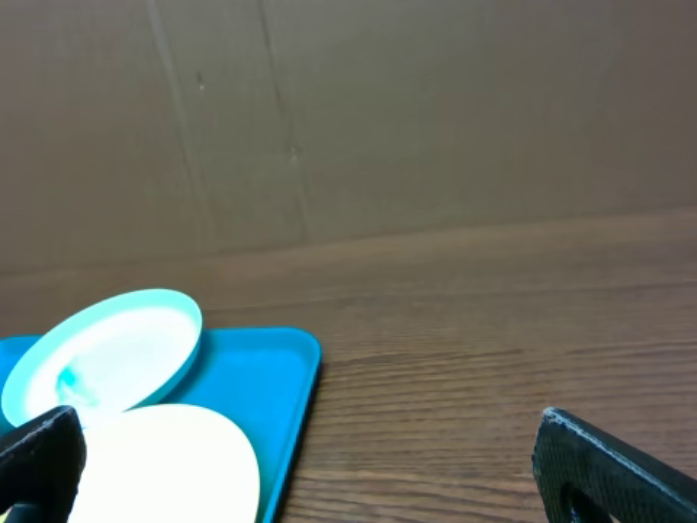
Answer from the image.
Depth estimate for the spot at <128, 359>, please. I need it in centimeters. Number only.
44
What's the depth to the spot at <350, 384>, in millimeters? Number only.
383
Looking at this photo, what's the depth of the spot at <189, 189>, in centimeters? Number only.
64
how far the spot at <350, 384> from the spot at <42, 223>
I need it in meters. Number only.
0.60
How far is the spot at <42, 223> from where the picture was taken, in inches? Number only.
28
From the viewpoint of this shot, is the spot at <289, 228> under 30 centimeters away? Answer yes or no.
No.
